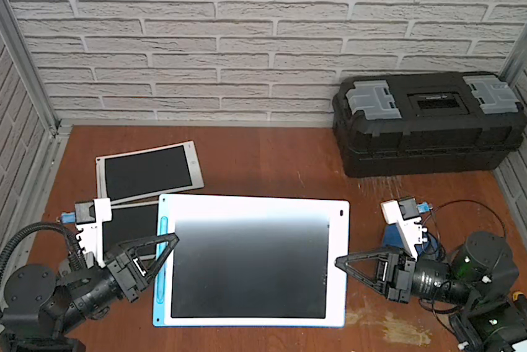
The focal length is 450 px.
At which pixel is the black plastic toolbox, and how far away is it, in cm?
(435, 123), 100.1 cm
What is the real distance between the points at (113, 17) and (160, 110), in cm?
29.3
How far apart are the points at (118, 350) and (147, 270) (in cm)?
34.2
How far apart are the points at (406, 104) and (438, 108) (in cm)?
7.6
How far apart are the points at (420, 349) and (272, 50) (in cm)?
72.9
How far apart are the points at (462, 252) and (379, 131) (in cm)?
44.4
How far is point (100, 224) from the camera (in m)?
0.59
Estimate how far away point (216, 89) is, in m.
1.18
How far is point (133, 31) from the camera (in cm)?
105.5
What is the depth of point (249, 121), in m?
1.26
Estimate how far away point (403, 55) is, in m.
1.11
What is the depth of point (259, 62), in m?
1.12
